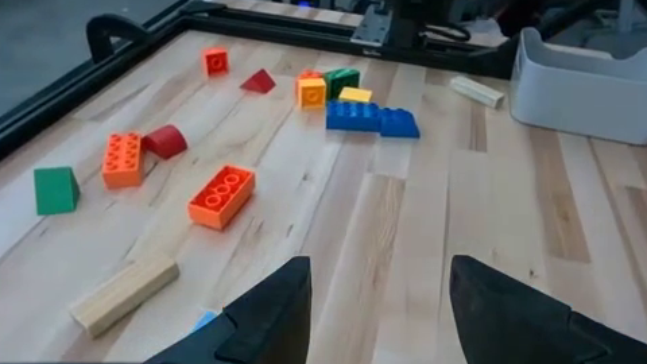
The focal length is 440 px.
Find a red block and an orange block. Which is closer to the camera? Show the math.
Red block: pixel (163, 142), depth ~ 45.5 cm
Orange block: pixel (220, 200), depth ~ 38.4 cm
Depths: 38.4 < 45.5
Closer to the camera: orange block
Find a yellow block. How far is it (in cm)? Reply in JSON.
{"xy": [352, 95], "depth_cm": 55.1}
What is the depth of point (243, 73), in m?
0.62
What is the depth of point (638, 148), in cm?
54.7
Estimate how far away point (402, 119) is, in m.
0.52
